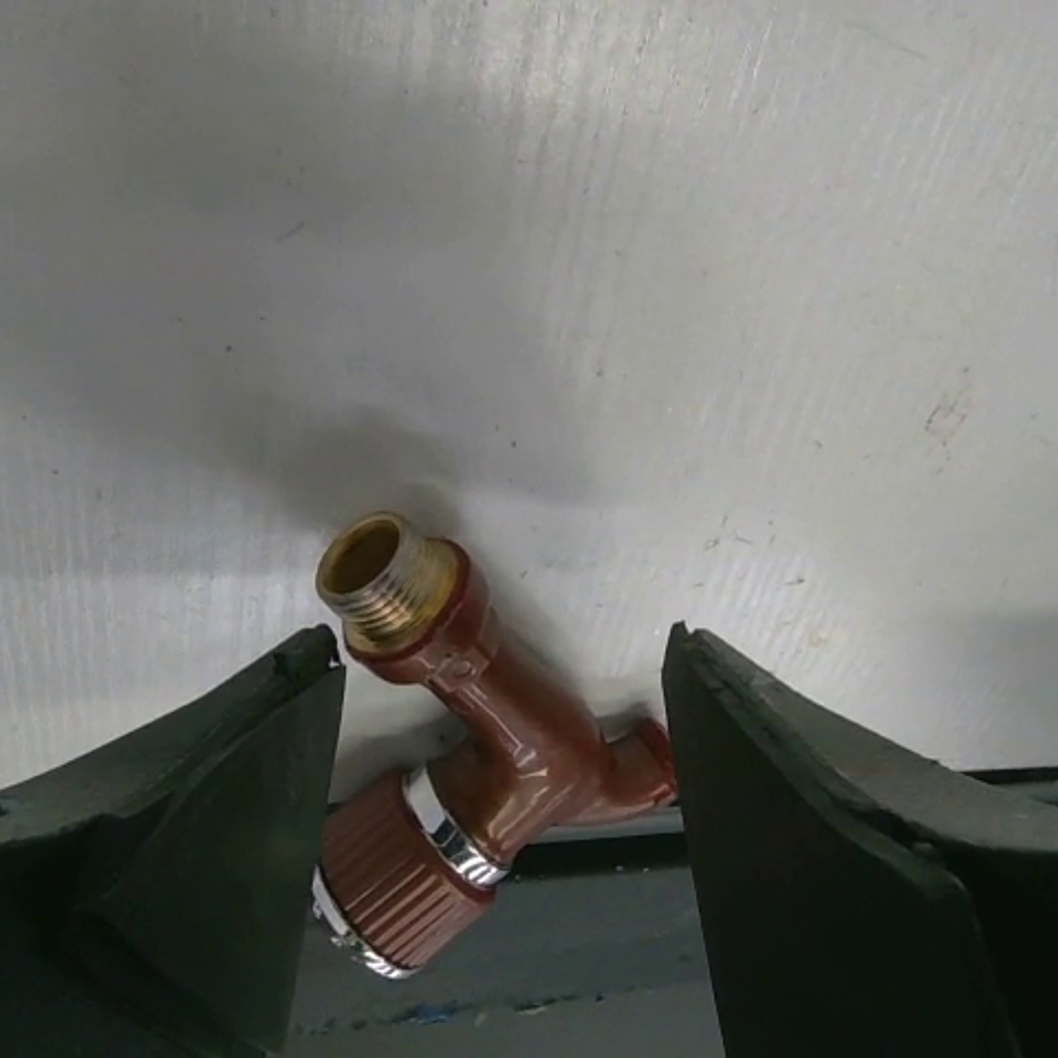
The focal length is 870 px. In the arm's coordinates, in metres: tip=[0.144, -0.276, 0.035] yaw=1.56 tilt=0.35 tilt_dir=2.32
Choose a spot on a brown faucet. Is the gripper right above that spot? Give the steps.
Brown faucet: pixel (422, 847)
Where the gripper would land: (492, 613)
Error right in the image ~ -0.017 m
Error up in the image ~ -0.051 m
Image right, in the arm's axes = (cos(yaw), sin(yaw)) = (cos(1.56), sin(1.56)) = (0.011, 1.000)
Image up, in the arm's axes = (-sin(yaw), cos(yaw)) = (-1.000, 0.011)
Move = error right * image right + error up * image up = -0.017 * (0.011, 1.000) + (-0.051) * (-1.000, 0.011) = (0.051, -0.018) m
Goal = tip + move = (0.144, -0.276) + (0.051, -0.018) = (0.195, -0.294) m
Distance to move = sqrt(0.051**2 + (-0.018)**2) = 0.054 m
Lined up (within 0.02 m)? 0.054 >= 0.02, so no
